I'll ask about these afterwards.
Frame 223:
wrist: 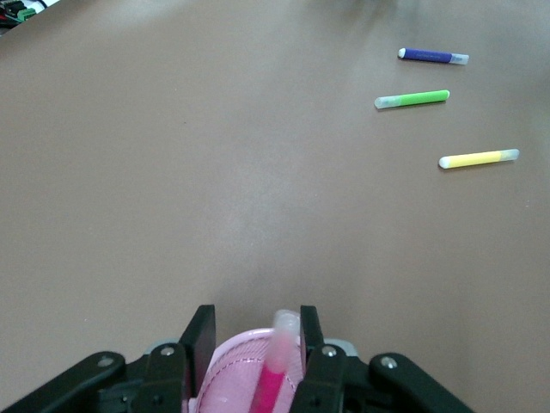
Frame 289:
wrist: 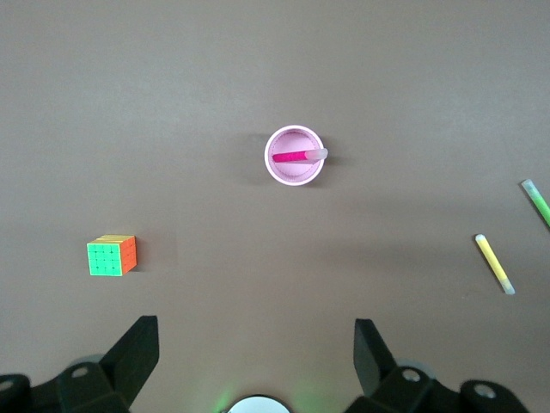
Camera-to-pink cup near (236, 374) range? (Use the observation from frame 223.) around 21 centimetres
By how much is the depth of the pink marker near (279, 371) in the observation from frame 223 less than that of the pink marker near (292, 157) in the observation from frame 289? 36 centimetres
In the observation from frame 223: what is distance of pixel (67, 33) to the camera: around 44 centimetres
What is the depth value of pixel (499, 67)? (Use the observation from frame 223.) around 60 centimetres
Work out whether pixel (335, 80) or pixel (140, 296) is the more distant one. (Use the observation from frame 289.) pixel (140, 296)
